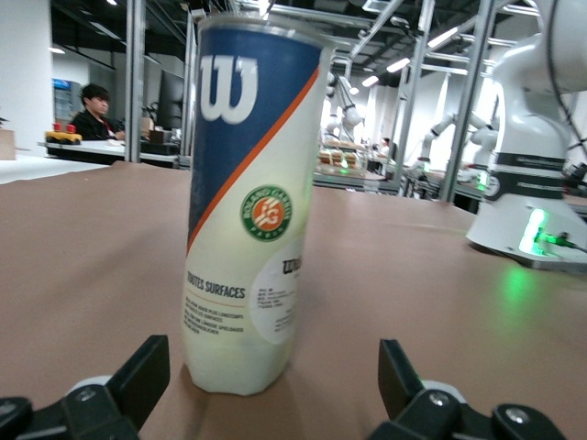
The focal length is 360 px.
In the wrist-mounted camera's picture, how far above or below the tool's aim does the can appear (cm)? Up: 6.9cm.
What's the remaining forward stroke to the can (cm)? Roughly 2.6cm.
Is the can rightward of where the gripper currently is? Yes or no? No.
